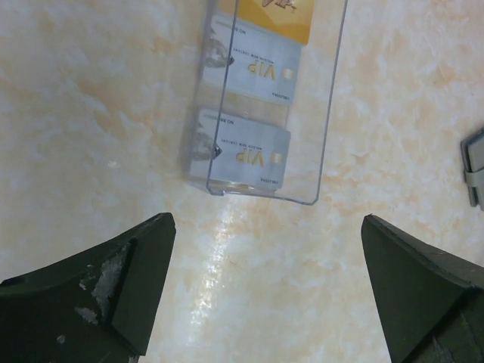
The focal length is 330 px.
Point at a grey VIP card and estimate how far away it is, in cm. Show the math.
Position in the image: (263, 62)
Opposite edges: (205, 47), (297, 72)
Size in pixels = sqrt((297 - 205)**2 + (72 - 47)**2) = 95 px
Actual size ~ 8.5 cm
Depth = focal length * actual size / size in pixels = 330 * 8.5 / 95 = 29.5 cm
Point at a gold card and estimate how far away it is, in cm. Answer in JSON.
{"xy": [283, 15], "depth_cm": 28.3}
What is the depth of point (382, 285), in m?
0.122
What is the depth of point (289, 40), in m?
0.290
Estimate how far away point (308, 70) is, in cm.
32.4
